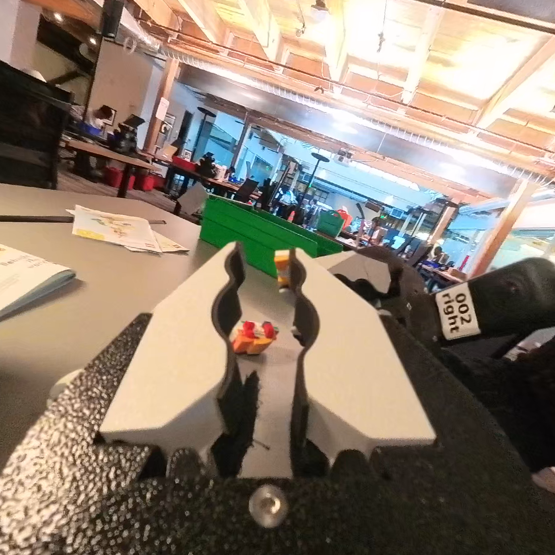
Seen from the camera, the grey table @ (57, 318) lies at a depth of 252 millimeters.
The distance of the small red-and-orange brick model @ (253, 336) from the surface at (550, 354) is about 304 millimeters.
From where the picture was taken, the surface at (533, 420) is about 324 millimeters away.
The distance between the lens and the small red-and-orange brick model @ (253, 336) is 313 millimeters.
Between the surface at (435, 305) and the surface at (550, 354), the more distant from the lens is the surface at (550, 354).
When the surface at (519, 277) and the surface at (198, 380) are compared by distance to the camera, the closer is the surface at (198, 380).
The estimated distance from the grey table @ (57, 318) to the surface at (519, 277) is 339 millimeters.
